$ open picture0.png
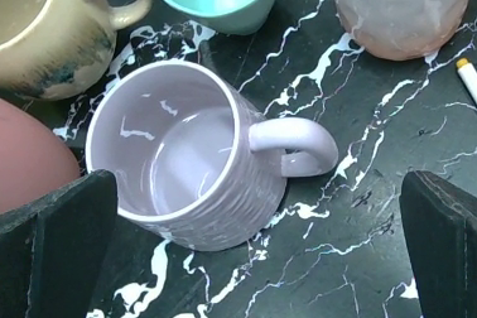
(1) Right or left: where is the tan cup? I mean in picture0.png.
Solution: Left
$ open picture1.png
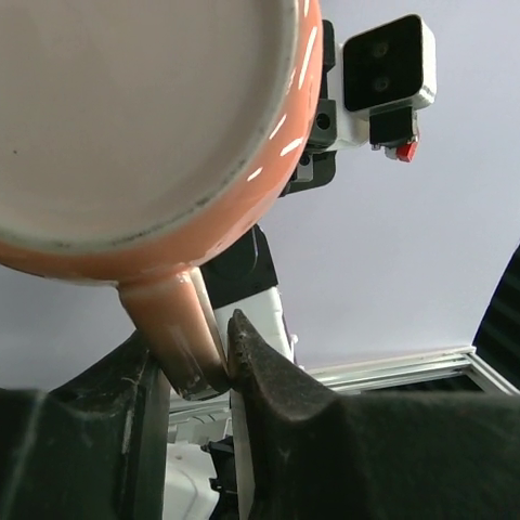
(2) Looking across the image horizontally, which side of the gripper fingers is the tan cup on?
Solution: Left
